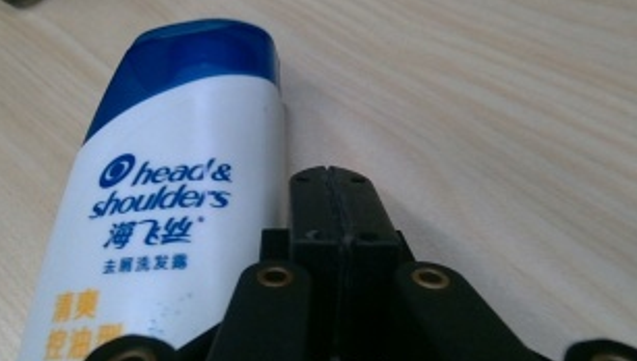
- I want to know how far the bottle at pixel (162, 223) is from the camera. I need it in centimeters. No need to be exact.
- 9 cm
- Checking: how far is the spot at pixel (135, 75) from my camera right now? I need it in centimeters. No need to be exact.
- 12 cm
- Checking: how far is the spot at pixel (517, 59) from my camera right now? I need it in centimeters. No need to be exact.
- 15 cm
